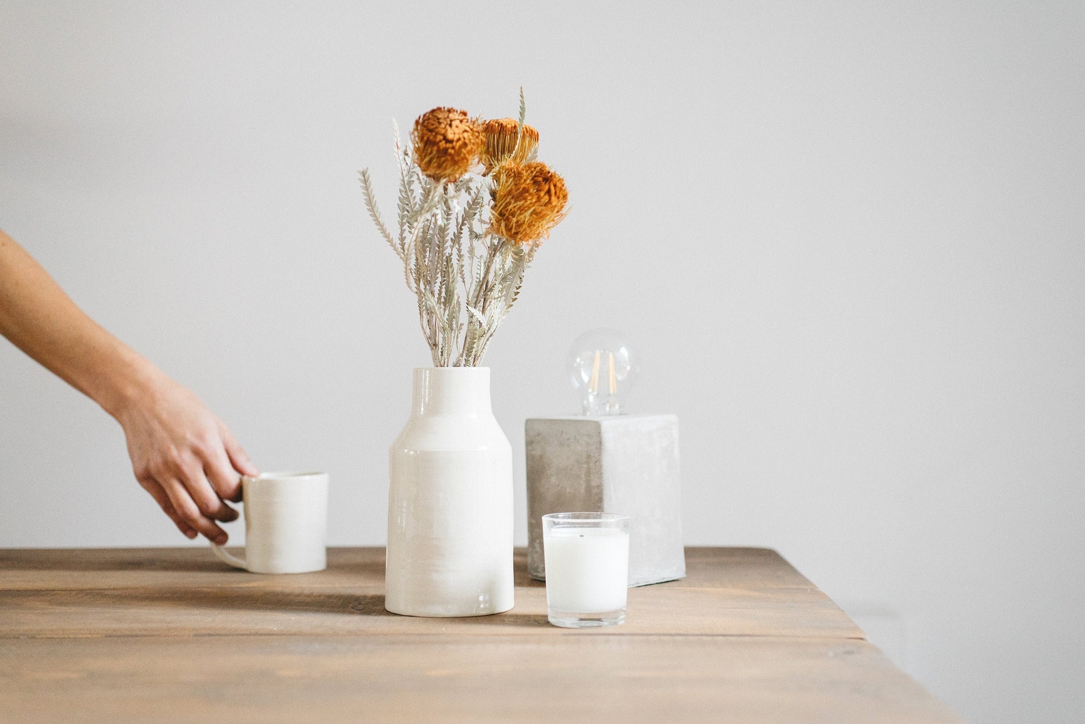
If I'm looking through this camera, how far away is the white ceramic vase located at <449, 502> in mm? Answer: 1072 mm.
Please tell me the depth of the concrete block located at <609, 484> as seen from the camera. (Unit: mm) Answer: Close to 1183 mm.
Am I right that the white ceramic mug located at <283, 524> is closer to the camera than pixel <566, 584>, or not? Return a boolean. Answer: false
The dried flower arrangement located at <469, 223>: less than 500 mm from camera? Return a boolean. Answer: false
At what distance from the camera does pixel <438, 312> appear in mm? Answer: Looks like 1085 mm.
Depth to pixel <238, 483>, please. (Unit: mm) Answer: Estimated at 1284 mm.
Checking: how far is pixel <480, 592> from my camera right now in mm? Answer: Close to 1076 mm.
